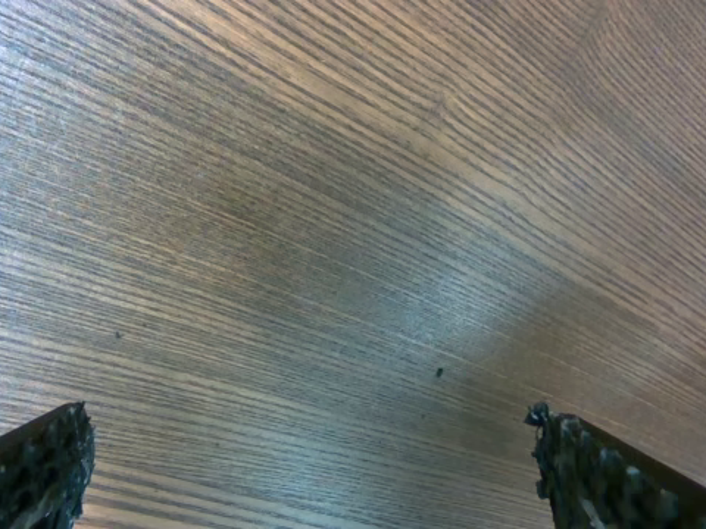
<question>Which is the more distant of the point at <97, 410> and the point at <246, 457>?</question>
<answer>the point at <246, 457></answer>
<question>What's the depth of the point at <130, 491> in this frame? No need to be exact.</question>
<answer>about 15 cm</answer>
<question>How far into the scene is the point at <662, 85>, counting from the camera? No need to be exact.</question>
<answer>about 18 cm</answer>
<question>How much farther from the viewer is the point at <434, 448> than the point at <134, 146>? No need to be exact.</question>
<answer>about 7 cm</answer>
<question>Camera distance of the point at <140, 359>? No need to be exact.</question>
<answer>about 13 cm</answer>
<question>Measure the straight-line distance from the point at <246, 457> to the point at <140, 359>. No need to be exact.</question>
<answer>about 5 cm</answer>
